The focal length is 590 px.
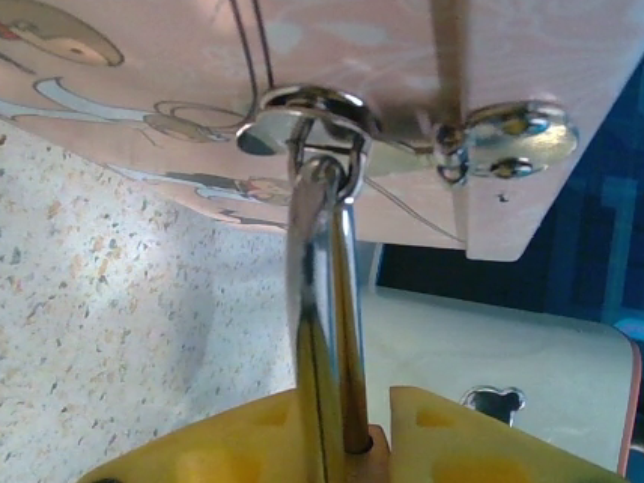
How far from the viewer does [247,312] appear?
0.259 m

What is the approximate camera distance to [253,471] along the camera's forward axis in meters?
0.071

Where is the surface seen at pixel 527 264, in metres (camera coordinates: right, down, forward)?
(0.217, 0.024, 0.615)

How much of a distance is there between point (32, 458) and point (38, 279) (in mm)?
44

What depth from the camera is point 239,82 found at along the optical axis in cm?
6.7

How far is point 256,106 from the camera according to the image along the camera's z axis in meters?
0.072

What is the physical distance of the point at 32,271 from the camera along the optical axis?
0.130m

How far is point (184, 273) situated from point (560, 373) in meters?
0.275

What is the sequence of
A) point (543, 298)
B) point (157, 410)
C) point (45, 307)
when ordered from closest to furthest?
point (45, 307), point (157, 410), point (543, 298)

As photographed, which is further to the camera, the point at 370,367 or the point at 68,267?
the point at 370,367

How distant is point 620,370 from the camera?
0.365m

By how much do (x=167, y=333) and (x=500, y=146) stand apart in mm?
150

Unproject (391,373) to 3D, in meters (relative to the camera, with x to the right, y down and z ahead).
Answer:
(0.048, 0.090, 0.403)

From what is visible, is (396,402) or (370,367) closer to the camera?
(396,402)

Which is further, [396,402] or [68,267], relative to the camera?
[68,267]

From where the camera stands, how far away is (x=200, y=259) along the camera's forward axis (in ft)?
0.682

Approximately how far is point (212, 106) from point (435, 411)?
51mm

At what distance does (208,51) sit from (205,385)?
7.49 inches

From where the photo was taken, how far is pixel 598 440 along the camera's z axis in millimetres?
364

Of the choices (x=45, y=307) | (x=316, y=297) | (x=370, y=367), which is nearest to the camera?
(x=316, y=297)

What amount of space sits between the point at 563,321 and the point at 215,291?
28.9 cm

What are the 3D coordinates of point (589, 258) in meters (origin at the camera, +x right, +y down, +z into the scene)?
(0.278, 0.017, 0.601)

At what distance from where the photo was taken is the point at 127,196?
0.158 meters
